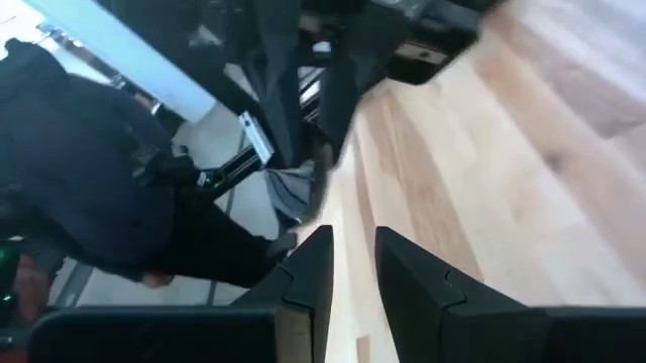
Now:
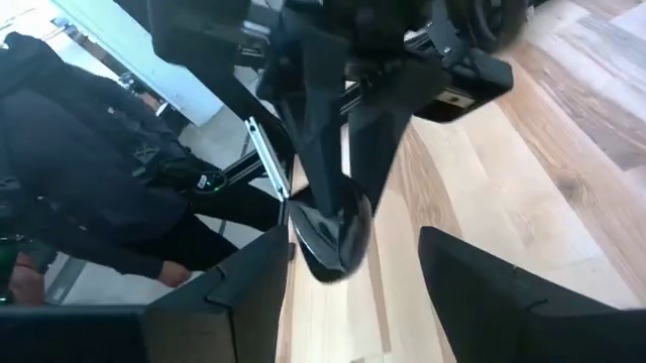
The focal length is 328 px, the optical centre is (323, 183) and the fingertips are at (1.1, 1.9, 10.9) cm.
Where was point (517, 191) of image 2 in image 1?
[506, 167]
